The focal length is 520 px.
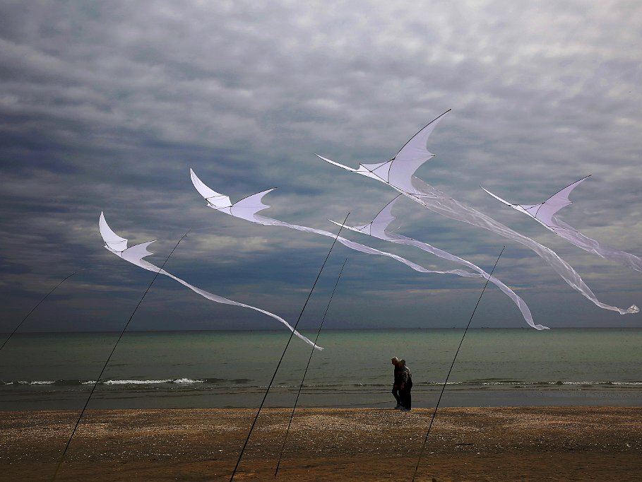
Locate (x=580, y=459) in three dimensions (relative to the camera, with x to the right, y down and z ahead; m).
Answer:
(4.65, 3.91, 9.28)

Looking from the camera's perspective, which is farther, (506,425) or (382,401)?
(382,401)

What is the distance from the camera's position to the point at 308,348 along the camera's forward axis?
64.7 meters

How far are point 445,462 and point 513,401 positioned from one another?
12.0 m

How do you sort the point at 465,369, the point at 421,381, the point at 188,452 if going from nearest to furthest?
the point at 188,452 → the point at 421,381 → the point at 465,369

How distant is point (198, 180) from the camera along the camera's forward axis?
25.4ft

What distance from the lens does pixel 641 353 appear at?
171 ft

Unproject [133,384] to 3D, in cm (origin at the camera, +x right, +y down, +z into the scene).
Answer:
(-1014, 772, 2831)

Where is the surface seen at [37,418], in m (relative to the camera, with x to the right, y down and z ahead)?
(-8.34, 5.23, 15.48)

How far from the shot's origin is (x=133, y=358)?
5122 cm

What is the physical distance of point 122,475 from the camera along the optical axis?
8.62m

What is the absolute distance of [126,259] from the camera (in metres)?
7.26

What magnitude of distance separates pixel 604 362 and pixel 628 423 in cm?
3149

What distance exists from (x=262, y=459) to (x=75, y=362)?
4327cm

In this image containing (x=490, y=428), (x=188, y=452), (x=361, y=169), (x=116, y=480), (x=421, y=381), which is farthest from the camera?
(x=421, y=381)

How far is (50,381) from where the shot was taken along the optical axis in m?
30.4

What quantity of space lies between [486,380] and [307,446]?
20134 millimetres

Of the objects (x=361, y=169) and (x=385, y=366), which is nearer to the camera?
(x=361, y=169)

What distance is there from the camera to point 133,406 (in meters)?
19.7

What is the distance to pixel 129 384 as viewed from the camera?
28.3 m

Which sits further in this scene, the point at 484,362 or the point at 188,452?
the point at 484,362

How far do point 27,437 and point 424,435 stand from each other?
30.2 feet

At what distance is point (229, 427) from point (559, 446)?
7631 millimetres
